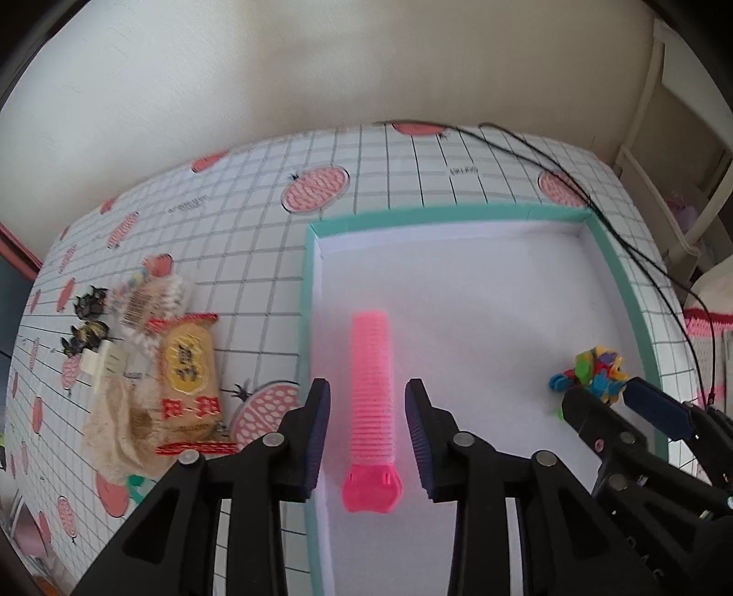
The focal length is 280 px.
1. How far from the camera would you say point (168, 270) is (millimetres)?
about 234 mm
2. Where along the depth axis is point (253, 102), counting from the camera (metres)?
about 0.311 m
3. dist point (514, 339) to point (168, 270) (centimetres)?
about 31.1 cm
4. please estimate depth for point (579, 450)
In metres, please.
about 0.125 m
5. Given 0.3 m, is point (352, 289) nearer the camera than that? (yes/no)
yes
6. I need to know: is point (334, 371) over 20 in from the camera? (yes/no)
no
